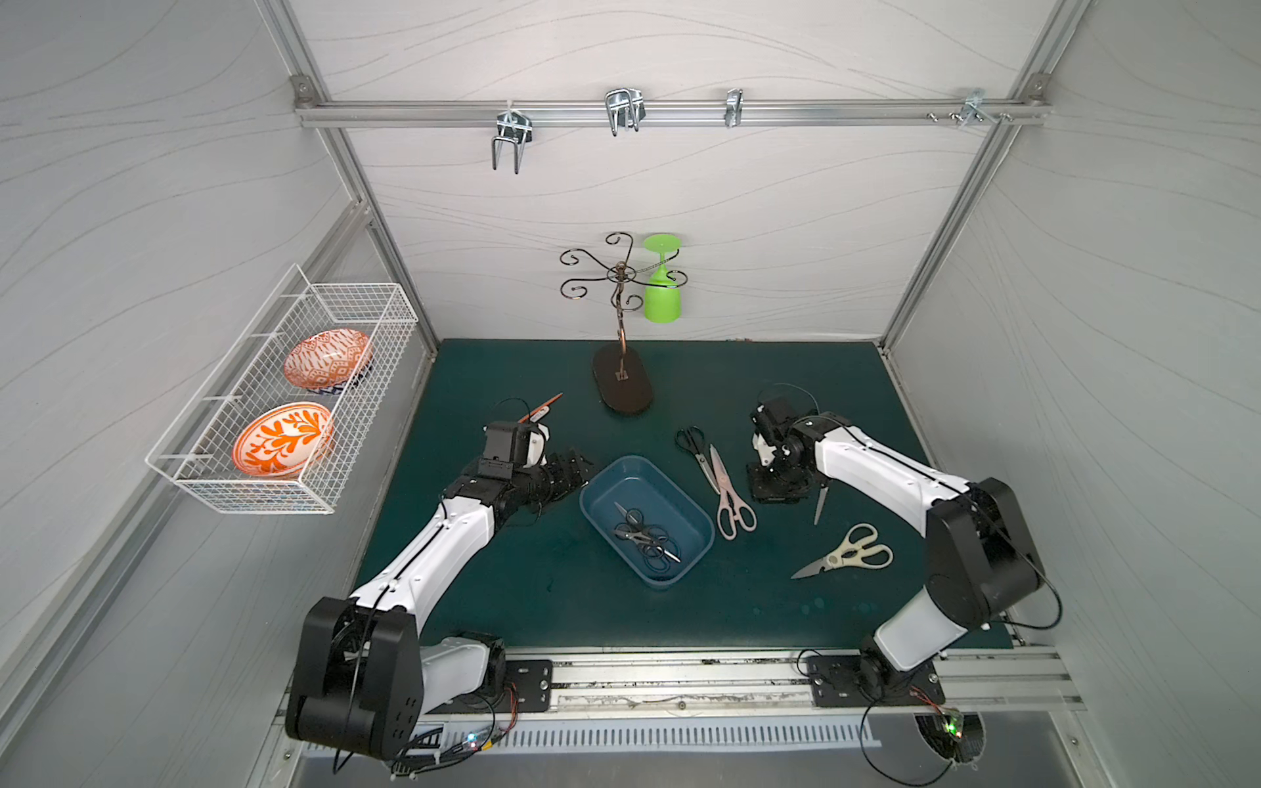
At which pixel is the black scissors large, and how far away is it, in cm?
(689, 436), 104.8 cm
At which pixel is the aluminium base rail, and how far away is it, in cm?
(592, 684), 76.7 cm
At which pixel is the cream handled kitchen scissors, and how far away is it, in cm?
(812, 569), 86.7 cm
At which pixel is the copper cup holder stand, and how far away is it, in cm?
(622, 375), 114.7 cm
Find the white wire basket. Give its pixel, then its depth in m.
(286, 423), 0.649 m
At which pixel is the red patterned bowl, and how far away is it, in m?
(324, 362), 0.739 m
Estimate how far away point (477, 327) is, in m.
1.222
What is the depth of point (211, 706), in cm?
62.0
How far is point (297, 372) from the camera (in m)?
0.699
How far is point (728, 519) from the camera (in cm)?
93.0
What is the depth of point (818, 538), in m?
0.908
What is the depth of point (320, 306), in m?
0.790
